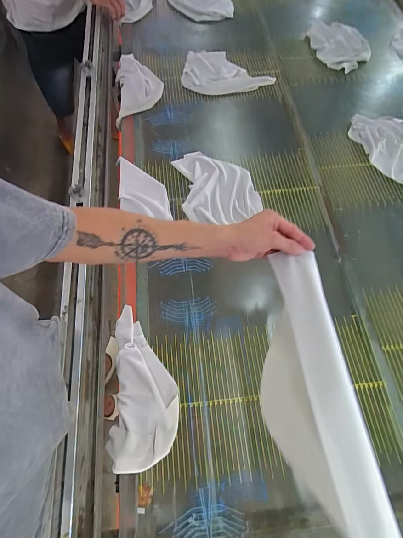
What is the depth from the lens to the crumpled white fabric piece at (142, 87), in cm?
95.7
